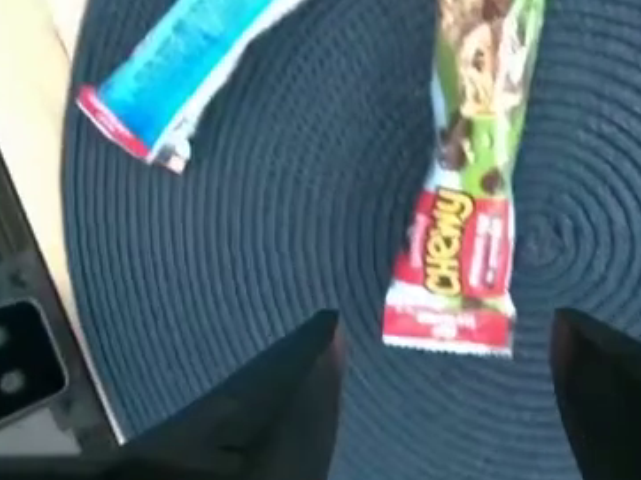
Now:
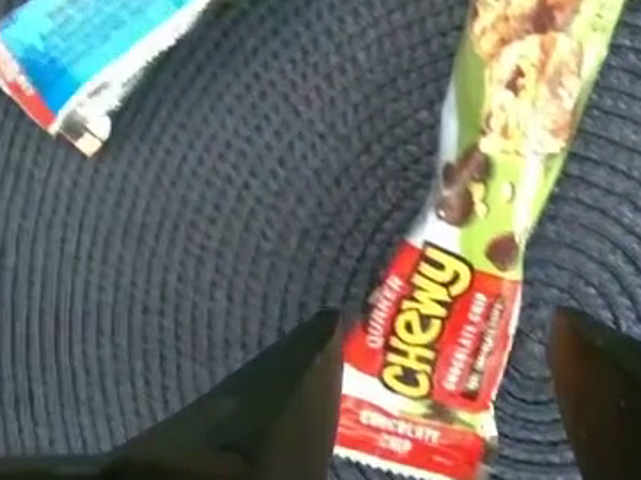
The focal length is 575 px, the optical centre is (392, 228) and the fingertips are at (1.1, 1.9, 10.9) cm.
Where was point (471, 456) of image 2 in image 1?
[500, 329]
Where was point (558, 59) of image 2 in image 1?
[506, 37]
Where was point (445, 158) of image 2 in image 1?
[439, 124]
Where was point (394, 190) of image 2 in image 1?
[408, 152]
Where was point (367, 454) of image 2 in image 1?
[428, 341]
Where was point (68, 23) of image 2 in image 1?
[149, 81]
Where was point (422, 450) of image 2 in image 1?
[464, 332]
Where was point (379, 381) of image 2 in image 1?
[425, 289]
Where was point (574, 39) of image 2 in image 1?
[515, 20]
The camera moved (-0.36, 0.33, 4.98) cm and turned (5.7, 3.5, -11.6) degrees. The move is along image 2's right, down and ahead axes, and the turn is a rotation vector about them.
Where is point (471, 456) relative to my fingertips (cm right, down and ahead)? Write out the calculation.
Same point in image 1: (500, 329)
Lens distortion: small
With the camera's turn undone = (500, 329) rotated by (-5.7, -3.5, 11.6) degrees = (438, 404)
Disparity in y = 404 − 456 = -52 px
Pixels from centre = 404 − 228 = 176 px
Depth = (focal length × move down − pixels from centre × move ahead) / disparity = (575 × 0.33 − 176 × 4.98) / (-52) = (189.75 − 876.48) / (-52) = -686.73 / (-52) = 13.2 cm
Right of the camera = (x − centre x) × depth / focal length = (471 − 392) × 13.2 / 575 = 1.8 cm
Down from the camera = (y − centre y) × depth / focal length = (456 − 228) × 13.2 / 575 = 5.2 cm
From the fingertips = (right, down, depth) − fingertips = (1.8, 5.2, 13.2) − (1.1, 1.9, 10.9) = (0.7, 3.3, 2.3) cm
Between the fingers? no
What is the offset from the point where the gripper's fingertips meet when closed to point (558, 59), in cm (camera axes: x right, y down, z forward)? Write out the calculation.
Same point in image 1: (506, 37)
Lens distortion: small
With the camera's turn undone = (506, 37) rotated by (-5.7, -3.5, 11.6) degrees = (497, 122)
Disparity in y = 122 − 59 = 63 px
Pixels from centre = 122 − 228 = -106 px
Depth = (focal length × move down − pixels from centre × move ahead) / disparity = (575 × 0.33 − (-106) × 4.98) / 63 = (189.75 − (-527.88)) / 63 = 717.63 / 63 = 11.4 cm
Right of the camera = (x − centre x) × depth / focal length = (558 − 392) × 11.4 / 575 = 3.3 cm
Down from the camera = (y − centre y) × depth / focal length = (59 − 228) × 11.4 / 575 = -3.4 cm
From the fingertips = (right, down, depth) − fingertips = (3.3, -3.4, 11.4) − (1.1, 1.9, 10.9) = (2.2, -5.3, 0.5) cm
Between the fingers? no
